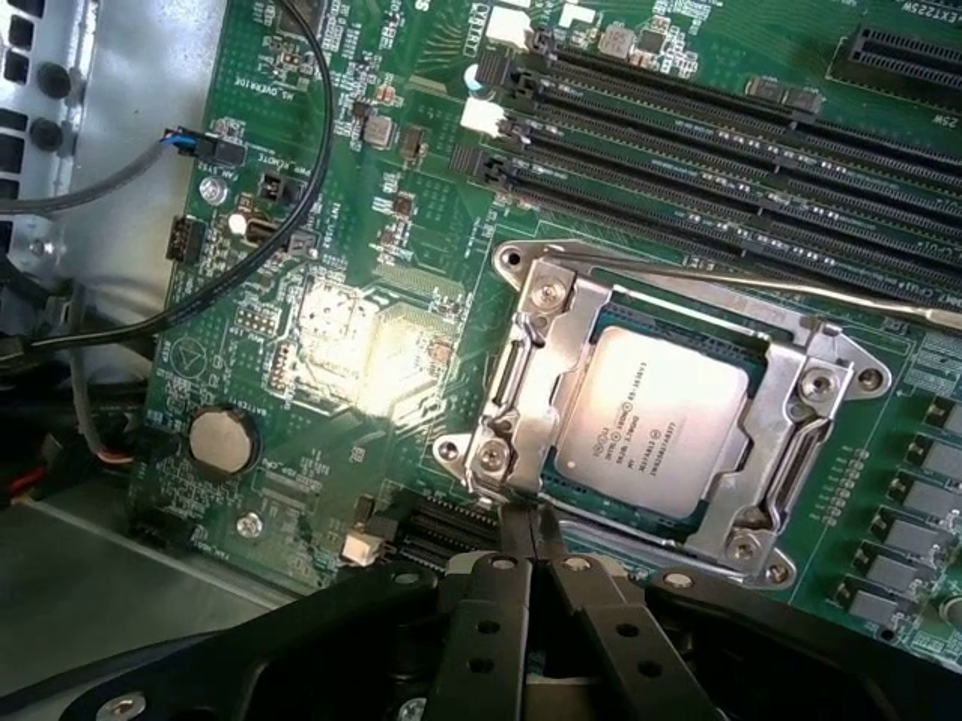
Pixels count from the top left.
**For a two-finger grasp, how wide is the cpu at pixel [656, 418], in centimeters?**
~3.9 cm.

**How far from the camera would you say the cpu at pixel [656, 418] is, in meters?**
~0.148 m.

